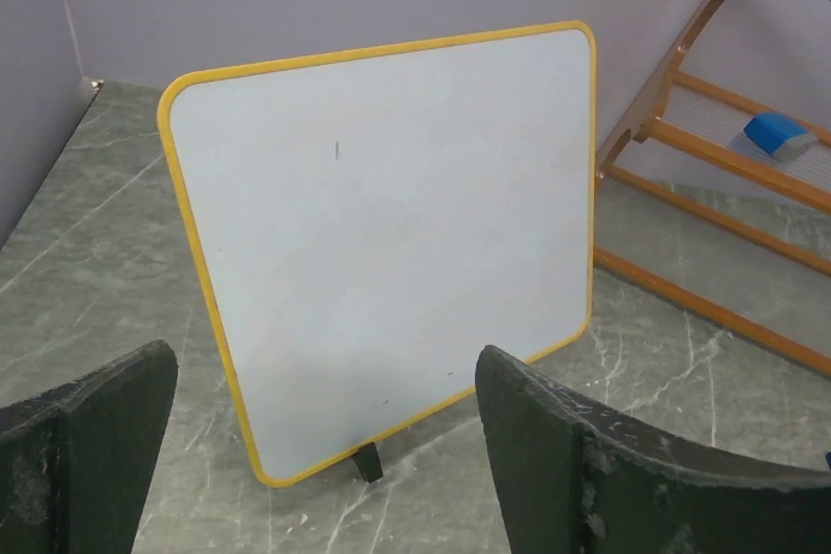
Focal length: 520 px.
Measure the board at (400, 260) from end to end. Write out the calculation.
Real size ≈ 27.7 cm
Edges: (371, 48), (422, 417)
Size in the image = √((422 - 371)² + (417 - 48)²) = 373 px
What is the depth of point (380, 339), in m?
0.382
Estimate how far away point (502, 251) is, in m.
0.421
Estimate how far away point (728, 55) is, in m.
0.592
